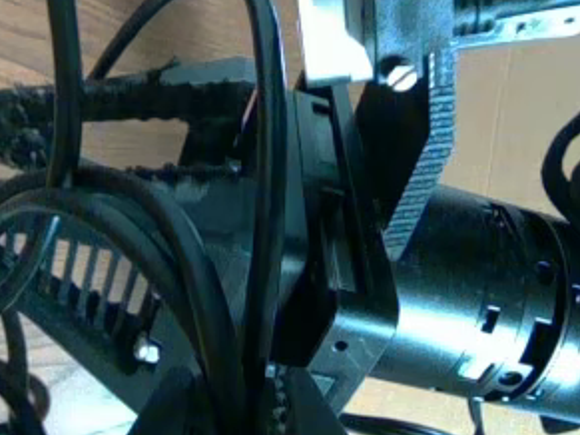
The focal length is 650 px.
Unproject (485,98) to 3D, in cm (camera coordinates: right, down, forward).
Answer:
(28.5, -17.5, 96.5)

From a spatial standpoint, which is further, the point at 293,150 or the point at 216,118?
the point at 216,118

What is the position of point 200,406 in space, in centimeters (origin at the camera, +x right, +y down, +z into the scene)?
(-1.2, 2.4, 8.4)

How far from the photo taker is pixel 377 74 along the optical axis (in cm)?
12.2

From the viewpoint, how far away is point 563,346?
16.9 cm

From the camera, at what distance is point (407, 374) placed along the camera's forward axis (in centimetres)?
17.1

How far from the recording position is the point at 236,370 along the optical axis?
86mm

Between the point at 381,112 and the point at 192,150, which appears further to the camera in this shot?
the point at 192,150

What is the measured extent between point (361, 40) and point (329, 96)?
0.173 feet

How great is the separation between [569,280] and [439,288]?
3.6cm

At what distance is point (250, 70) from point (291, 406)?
4.58 inches

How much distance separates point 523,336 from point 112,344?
0.326 ft

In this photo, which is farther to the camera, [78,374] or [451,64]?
[78,374]

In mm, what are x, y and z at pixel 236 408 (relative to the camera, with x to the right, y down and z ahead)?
(-7, 24, 83)

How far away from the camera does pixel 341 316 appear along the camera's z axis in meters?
0.124

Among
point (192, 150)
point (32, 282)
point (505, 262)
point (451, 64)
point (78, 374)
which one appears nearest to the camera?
point (451, 64)

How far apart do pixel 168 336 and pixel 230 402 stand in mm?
61

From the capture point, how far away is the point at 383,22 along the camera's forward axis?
11.5 centimetres

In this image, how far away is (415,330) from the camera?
16.1 centimetres

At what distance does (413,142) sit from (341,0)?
0.034 metres

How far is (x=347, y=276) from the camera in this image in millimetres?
133

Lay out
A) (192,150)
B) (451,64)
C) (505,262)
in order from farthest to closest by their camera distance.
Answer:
(192,150) > (505,262) > (451,64)

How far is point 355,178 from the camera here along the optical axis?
15.2cm
